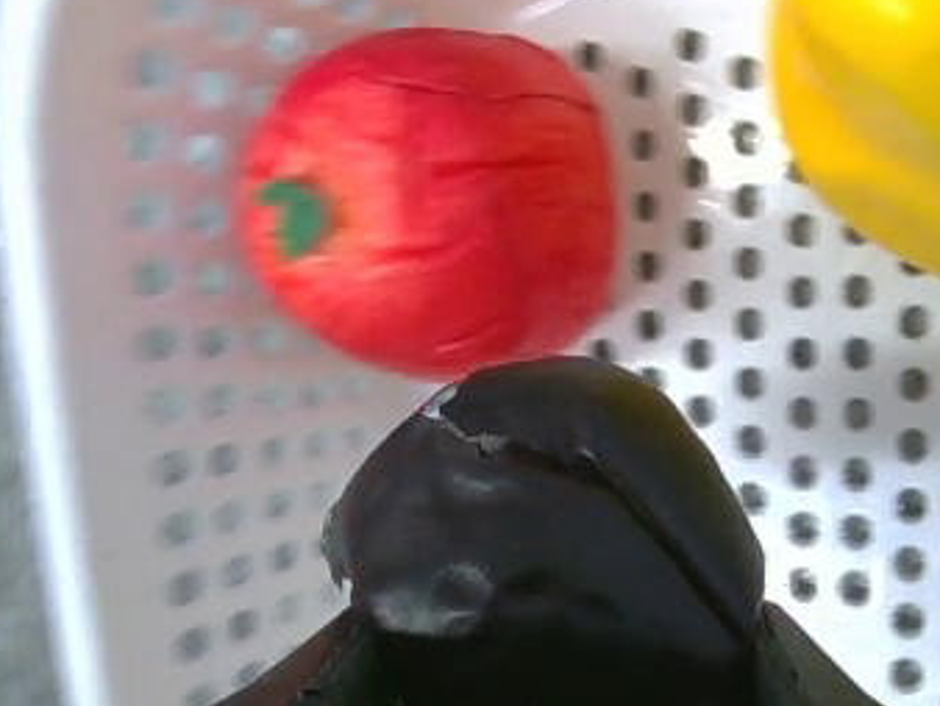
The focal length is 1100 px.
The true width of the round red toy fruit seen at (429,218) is 2.5 in.
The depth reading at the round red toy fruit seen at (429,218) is 6.7 in.
